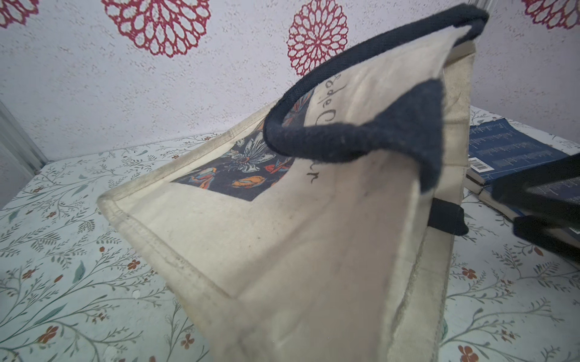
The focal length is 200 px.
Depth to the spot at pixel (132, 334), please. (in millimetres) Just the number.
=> 208
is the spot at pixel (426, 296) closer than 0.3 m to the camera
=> Yes
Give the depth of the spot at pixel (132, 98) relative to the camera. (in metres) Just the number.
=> 0.488
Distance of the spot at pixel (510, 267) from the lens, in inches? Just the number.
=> 9.4
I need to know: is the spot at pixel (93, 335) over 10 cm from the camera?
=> Yes
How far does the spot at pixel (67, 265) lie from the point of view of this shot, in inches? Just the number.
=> 10.7
